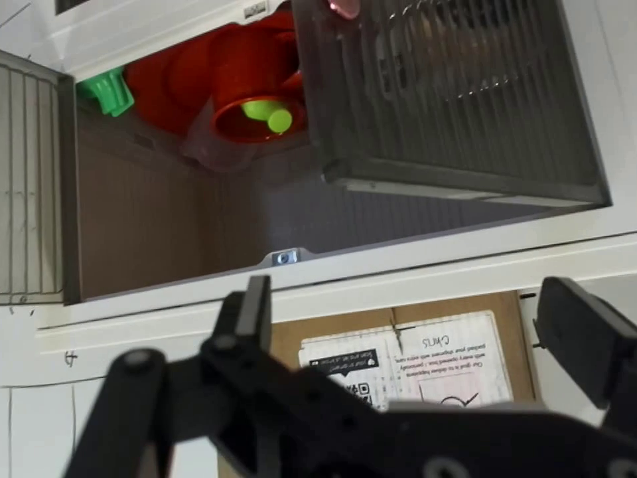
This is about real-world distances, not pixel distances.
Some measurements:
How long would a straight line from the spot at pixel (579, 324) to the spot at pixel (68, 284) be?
37.8 cm
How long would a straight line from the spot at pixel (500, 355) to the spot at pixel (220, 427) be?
33.3 cm
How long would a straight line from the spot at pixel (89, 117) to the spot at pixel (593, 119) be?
44.7 cm
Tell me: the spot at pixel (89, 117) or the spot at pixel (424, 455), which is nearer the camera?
the spot at pixel (424, 455)
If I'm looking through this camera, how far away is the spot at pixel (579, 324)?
13.9 cm
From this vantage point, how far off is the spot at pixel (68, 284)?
39.5 cm
